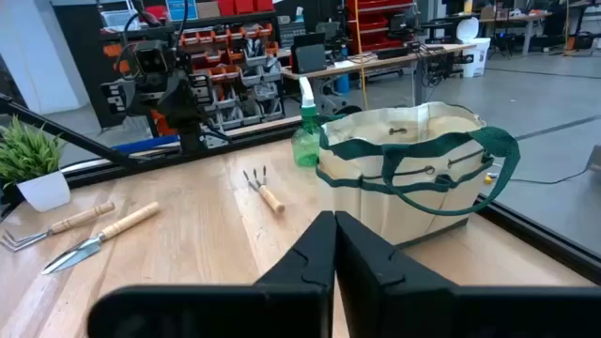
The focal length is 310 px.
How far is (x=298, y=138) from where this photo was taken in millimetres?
611

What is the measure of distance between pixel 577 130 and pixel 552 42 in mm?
3530

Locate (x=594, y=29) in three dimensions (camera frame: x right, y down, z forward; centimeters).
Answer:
(476.7, -227.3, 484.6)

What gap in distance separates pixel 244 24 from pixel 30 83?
3.968 m

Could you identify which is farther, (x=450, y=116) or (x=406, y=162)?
(x=450, y=116)

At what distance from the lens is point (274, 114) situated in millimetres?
2451

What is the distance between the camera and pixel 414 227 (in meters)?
0.320

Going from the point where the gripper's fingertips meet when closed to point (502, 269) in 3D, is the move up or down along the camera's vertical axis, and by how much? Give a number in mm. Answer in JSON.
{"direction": "down", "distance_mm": 90}

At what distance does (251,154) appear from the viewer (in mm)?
718

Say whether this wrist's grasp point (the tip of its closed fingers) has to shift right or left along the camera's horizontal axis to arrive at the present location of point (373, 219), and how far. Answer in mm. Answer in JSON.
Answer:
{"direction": "right", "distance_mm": 65}

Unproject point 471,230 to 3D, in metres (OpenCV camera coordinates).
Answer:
(0.218, 0.079, 0.383)

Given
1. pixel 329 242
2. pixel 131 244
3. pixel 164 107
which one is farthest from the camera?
pixel 164 107

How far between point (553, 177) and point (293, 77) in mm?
1910

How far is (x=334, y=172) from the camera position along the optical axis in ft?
1.087

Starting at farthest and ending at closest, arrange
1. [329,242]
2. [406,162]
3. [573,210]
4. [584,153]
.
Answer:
[584,153] > [573,210] > [406,162] > [329,242]

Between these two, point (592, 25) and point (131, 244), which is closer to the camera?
point (131, 244)

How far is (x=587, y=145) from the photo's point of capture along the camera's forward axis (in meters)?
2.294

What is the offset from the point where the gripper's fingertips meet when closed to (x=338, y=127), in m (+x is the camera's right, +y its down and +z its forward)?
(0.034, -0.069, 0.252)

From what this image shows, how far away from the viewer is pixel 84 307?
0.343 m

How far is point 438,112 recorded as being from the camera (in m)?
0.353

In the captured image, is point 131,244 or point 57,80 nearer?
point 131,244

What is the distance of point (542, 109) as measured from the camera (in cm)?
307.0

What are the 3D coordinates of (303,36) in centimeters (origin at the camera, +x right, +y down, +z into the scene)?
(1.4, -99.9, 224.4)

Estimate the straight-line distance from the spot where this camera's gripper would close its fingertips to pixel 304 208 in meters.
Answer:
0.375

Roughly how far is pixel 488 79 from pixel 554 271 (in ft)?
16.186

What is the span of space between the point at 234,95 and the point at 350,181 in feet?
7.116

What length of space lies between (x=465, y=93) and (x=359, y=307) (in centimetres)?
445.2
